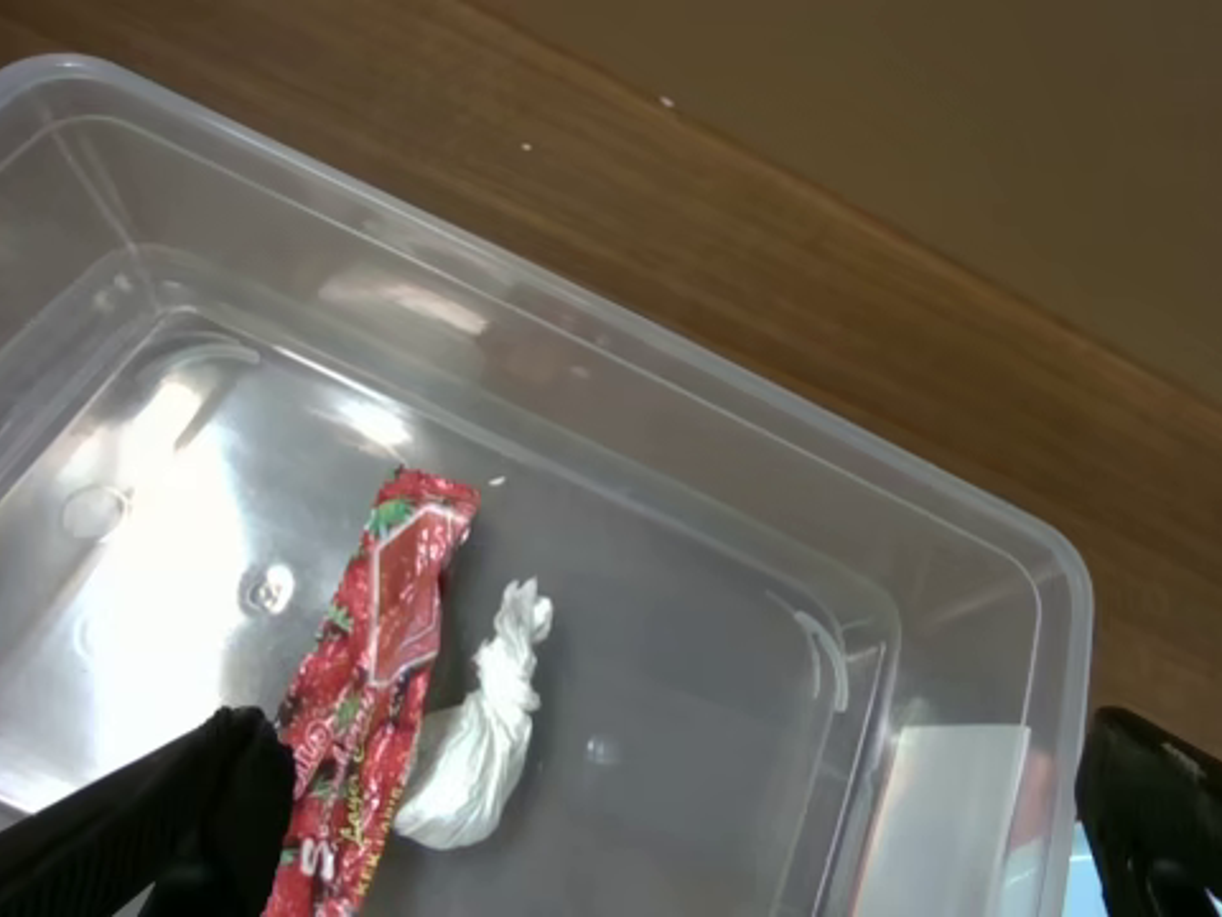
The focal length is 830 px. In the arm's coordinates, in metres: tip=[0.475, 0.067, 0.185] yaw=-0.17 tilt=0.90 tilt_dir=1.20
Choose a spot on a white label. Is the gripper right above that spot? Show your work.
White label: at (953, 790)
Where the gripper would land: (541, 803)
Error right in the image ≈ 0.113 m
Error up in the image ≈ 0.002 m
Image right, in the arm's axes = (cos(yaw), sin(yaw)) = (cos(-0.17), sin(-0.17)) = (0.986, -0.169)
Image up, in the arm's axes = (-sin(yaw), cos(yaw)) = (0.169, 0.986)
Move = error right × image right + error up × image up = 0.113 × (0.986, -0.169) + 0.002 × (0.169, 0.986) = (0.112, -0.017) m
Target = tip + move = (0.475, 0.067) + (0.112, -0.017) = (0.587, 0.050) m
Distance to move = √(0.112² + (-0.017)²) = 0.113 m
Lined up (within 0.02 m)? 0.113 ≥ 0.02, so no
